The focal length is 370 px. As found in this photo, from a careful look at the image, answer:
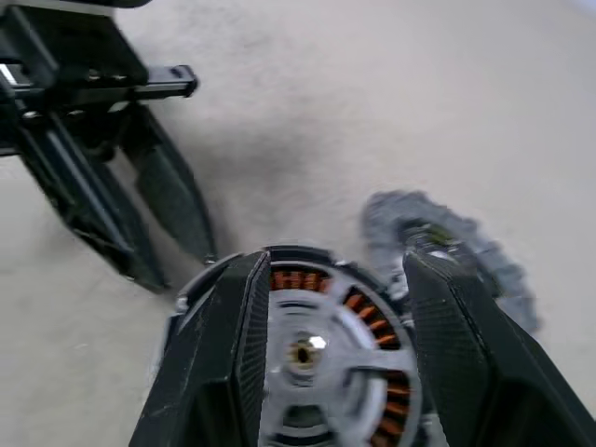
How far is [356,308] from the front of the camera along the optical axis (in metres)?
0.137

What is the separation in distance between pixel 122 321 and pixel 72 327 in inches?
0.72

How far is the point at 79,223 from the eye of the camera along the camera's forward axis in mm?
124

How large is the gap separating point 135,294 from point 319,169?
12.6 cm

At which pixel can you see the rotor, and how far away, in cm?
(317,358), 12.8 cm

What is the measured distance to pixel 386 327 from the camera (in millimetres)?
135

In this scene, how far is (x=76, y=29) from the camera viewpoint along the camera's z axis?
136 mm

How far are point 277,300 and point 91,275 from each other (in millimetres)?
82

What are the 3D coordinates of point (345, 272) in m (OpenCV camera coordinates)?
(0.020, 0.019, 0.141)

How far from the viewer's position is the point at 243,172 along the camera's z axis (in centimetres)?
21.1

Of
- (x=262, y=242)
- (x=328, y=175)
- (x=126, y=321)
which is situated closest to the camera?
(x=126, y=321)

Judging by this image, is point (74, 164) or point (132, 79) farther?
point (132, 79)

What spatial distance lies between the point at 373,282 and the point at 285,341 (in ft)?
0.132

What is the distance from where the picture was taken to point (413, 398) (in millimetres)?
125

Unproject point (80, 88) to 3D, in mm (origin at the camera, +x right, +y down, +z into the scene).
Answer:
(-75, -48, 129)

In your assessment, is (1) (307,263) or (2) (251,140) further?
(2) (251,140)

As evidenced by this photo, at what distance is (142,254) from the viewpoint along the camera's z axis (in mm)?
123

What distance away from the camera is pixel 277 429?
0.394 feet

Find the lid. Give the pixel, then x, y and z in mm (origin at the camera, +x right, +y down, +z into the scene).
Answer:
(448, 250), at (81, 14, 190)
